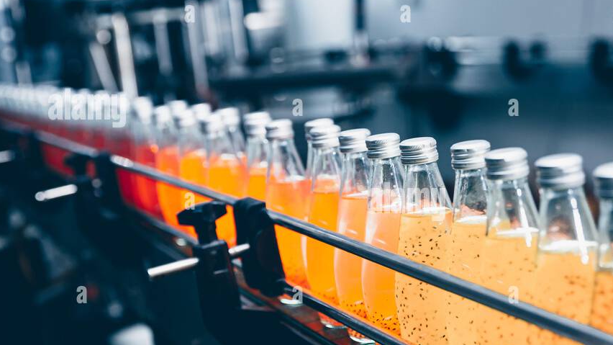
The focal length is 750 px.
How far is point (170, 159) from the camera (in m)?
1.30
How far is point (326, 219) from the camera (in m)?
0.89
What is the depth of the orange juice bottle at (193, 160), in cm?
122.9
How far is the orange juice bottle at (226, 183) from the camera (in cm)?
113.0
